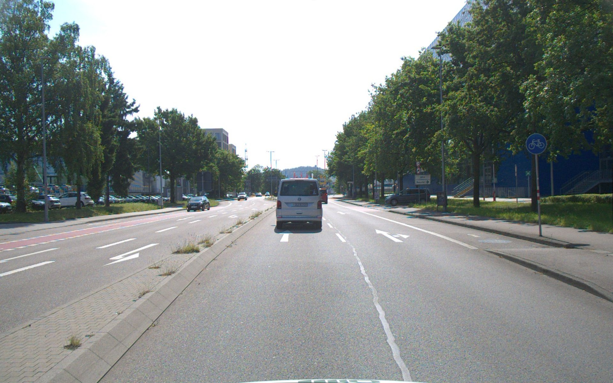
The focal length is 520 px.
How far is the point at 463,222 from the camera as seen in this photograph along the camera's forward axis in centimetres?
2218

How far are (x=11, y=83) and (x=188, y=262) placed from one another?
31495 mm

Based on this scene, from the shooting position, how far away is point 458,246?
1413 cm

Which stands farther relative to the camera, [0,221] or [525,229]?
[0,221]

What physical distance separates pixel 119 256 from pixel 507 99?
79.6 ft

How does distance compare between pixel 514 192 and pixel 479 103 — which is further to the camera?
pixel 514 192

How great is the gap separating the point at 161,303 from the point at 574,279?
6.54 m

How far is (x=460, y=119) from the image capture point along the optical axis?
102ft

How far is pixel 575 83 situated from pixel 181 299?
16288 mm

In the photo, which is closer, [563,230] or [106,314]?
[106,314]

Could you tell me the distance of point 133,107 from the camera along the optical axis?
173ft

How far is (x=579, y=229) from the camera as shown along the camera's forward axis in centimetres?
1648

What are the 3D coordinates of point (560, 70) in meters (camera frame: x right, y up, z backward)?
(11.11, 5.05, -23.03)

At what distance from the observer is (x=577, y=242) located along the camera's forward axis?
13.2m

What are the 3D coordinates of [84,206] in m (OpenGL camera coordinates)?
(-19.68, -1.49, -44.72)

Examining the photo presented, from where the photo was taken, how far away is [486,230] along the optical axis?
18509 millimetres

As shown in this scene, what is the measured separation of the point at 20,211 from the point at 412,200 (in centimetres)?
3425

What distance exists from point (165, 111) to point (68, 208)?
35962 mm

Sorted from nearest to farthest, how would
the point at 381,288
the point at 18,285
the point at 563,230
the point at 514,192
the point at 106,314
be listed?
1. the point at 106,314
2. the point at 381,288
3. the point at 18,285
4. the point at 563,230
5. the point at 514,192

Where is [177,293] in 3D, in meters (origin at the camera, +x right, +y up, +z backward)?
(-1.88, -1.41, -7.23)

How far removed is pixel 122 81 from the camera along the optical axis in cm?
5299

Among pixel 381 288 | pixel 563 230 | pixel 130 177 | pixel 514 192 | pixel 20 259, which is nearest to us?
pixel 381 288

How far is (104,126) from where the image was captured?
133ft
